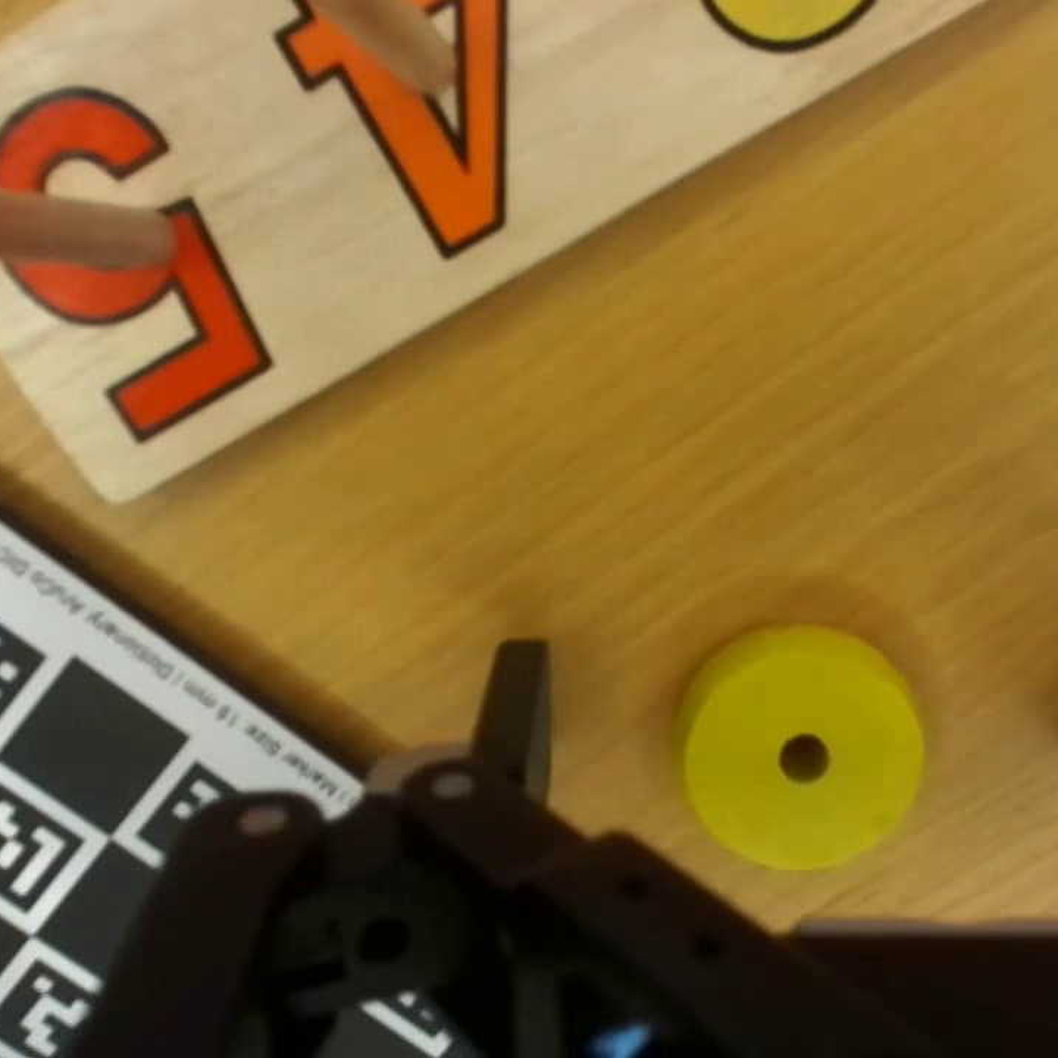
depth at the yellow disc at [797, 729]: 6.1 in
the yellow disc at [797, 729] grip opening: 1.4 in
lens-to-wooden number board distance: 5.2 in
